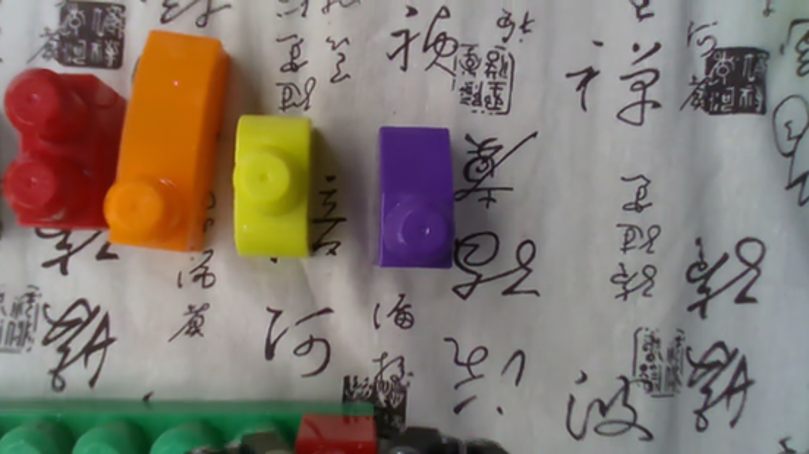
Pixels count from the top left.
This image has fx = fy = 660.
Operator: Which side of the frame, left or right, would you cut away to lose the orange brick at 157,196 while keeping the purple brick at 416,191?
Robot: left
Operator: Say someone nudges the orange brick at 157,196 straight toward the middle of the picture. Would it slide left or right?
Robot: right
